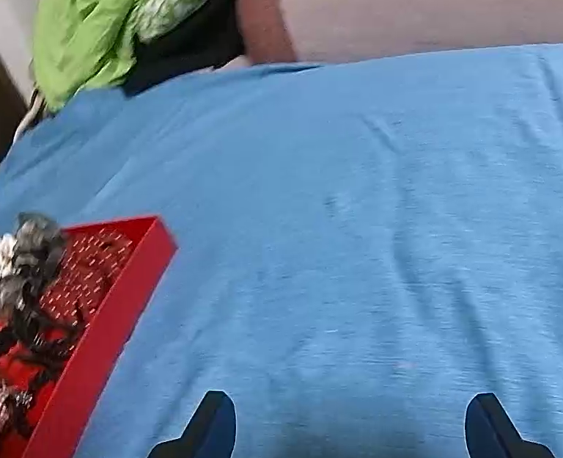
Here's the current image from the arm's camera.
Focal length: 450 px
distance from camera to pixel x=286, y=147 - 44.1 cm
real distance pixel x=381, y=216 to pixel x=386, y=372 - 12.8 cm
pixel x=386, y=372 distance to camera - 21.7 cm
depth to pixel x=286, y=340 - 25.7 cm
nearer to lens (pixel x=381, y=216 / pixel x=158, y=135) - pixel x=381, y=216
